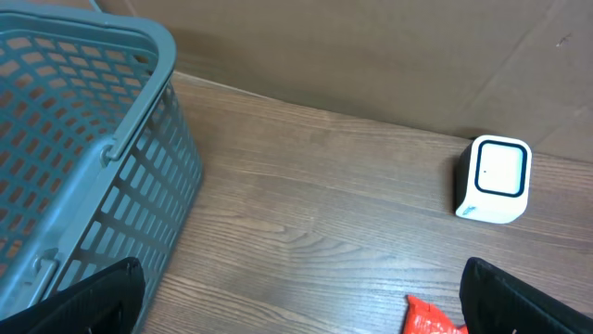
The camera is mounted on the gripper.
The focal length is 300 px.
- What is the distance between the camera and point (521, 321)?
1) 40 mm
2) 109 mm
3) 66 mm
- 3)
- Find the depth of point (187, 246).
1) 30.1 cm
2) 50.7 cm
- 2)
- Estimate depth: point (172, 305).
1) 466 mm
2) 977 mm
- 1)
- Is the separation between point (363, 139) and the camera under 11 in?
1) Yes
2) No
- 2)
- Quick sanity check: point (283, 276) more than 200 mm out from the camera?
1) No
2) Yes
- 2)
